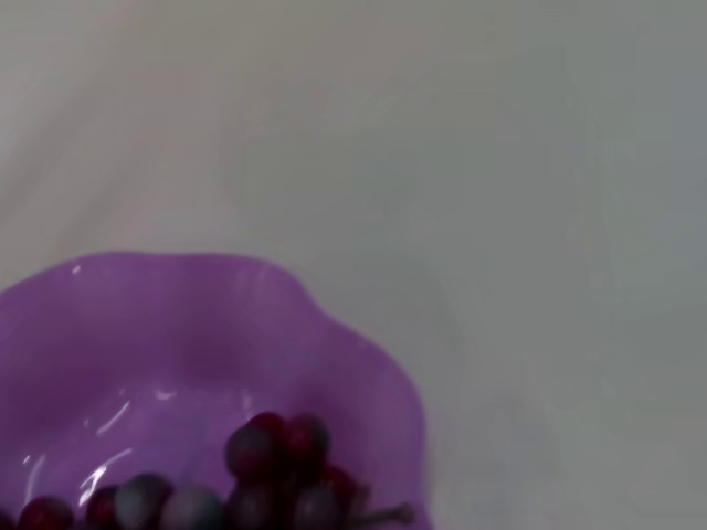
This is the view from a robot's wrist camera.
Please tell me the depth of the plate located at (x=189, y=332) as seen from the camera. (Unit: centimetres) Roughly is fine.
That's 27 cm.
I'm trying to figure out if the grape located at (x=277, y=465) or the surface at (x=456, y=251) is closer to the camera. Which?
The grape located at (x=277, y=465) is nearer the lens.
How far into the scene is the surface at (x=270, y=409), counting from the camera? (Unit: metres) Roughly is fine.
Its depth is about 0.27 m.
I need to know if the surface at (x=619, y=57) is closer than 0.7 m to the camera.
Yep.
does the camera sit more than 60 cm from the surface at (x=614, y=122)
Nope.
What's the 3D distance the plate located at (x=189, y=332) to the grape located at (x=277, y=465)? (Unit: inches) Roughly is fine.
I get 3 in.
